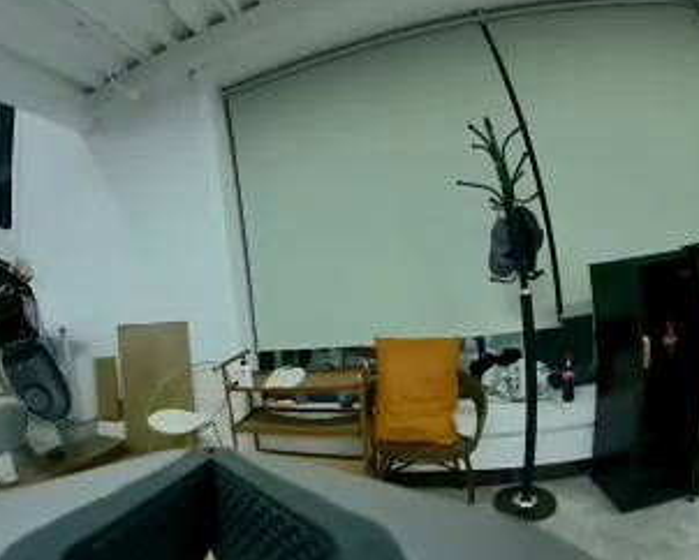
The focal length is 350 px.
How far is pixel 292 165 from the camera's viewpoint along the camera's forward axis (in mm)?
2048

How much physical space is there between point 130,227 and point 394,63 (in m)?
1.98

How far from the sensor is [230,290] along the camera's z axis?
1903 millimetres

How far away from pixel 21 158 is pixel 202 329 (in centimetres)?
253.7

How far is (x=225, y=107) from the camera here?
2088mm

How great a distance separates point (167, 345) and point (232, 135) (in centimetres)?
144.6

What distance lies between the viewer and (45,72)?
1495mm

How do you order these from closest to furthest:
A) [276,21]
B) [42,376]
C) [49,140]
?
[42,376]
[276,21]
[49,140]

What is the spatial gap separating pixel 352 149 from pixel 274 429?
1560 mm

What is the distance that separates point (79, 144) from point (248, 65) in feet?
4.89

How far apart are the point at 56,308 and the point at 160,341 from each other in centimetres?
108.8

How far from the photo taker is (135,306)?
6.479 feet

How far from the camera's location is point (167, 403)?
1896 mm

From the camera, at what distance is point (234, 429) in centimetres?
158.2

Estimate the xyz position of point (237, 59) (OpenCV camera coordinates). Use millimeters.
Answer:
(-606, -1401, 1900)

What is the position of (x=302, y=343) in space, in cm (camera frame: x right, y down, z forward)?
(-26.3, 37.2, 203.8)

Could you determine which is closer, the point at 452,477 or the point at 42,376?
the point at 42,376

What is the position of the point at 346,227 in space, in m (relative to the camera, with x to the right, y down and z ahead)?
(-0.013, -0.290, 2.011)

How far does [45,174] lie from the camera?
2.09 metres

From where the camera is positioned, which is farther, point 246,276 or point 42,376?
point 246,276

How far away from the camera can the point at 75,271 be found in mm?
2035

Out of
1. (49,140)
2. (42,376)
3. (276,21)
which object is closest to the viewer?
(42,376)
